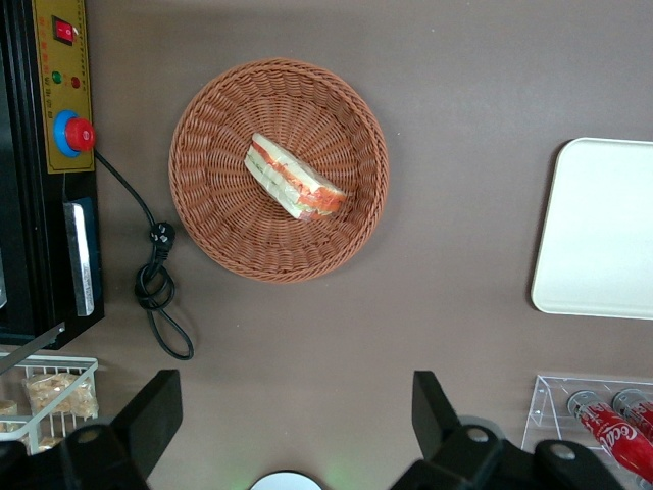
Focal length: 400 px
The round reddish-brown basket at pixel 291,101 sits 21 inches from the camera.
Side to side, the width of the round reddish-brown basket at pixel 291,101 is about 11 inches.
